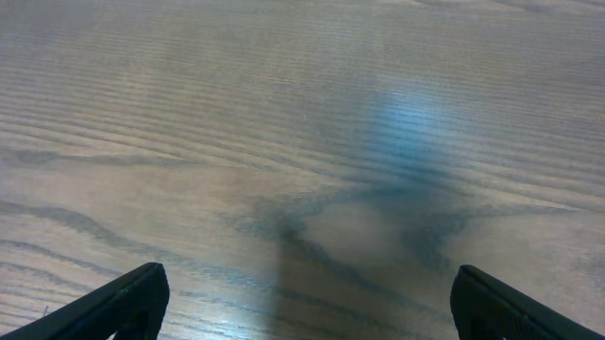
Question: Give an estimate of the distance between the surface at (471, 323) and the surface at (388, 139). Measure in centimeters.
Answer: 15.2 centimeters

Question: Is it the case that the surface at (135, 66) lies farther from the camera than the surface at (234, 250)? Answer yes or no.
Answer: Yes

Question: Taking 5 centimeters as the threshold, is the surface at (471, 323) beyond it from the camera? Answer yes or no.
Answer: Yes

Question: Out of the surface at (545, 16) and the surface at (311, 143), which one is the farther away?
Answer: The surface at (545, 16)

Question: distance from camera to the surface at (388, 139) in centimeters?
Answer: 22.1 centimeters

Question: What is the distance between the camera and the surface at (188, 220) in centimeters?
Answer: 20.7 centimeters

